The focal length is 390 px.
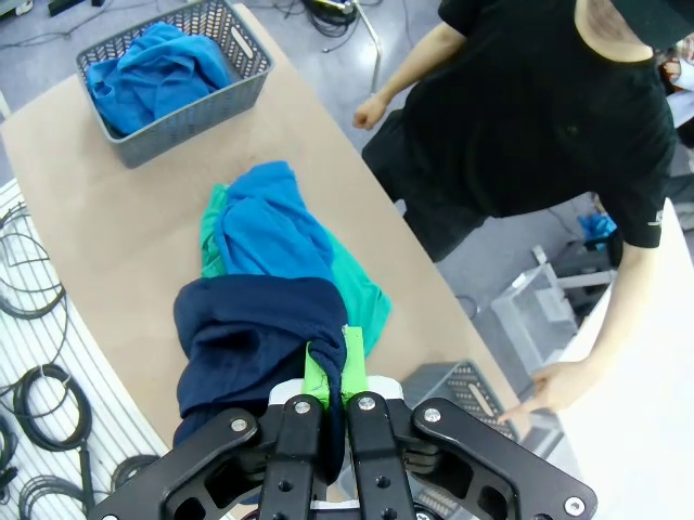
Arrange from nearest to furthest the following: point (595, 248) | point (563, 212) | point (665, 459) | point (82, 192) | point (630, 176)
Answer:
point (630, 176) < point (82, 192) < point (665, 459) < point (595, 248) < point (563, 212)

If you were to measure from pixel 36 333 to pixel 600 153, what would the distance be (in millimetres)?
1061

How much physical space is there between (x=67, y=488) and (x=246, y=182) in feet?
2.359

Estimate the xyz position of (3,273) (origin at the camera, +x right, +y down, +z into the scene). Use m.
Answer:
(-0.715, 0.005, 0.601)

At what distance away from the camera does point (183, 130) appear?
60.8 cm

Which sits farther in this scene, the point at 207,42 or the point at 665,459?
the point at 665,459

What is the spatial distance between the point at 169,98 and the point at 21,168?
12.62 inches

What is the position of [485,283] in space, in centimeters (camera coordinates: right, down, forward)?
(70.3, 6.1, 193.1)

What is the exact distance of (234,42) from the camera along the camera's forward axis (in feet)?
2.098

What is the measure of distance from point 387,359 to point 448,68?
54.7cm

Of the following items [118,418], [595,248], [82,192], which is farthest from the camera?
[595,248]

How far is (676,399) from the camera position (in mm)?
1122

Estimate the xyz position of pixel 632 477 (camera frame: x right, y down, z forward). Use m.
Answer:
(0.989, 0.713, 0.972)

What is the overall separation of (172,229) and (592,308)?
217.5 centimetres

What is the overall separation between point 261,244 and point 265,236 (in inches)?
0.50

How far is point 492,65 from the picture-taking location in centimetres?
55.1

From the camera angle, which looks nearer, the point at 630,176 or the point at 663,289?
the point at 630,176

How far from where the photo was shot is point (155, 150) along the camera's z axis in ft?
1.977

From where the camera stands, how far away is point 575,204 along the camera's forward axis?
2.319 m

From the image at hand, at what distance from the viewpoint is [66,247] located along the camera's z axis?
54.9 centimetres

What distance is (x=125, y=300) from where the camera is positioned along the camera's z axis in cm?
57.4

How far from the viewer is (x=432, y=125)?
2.452ft
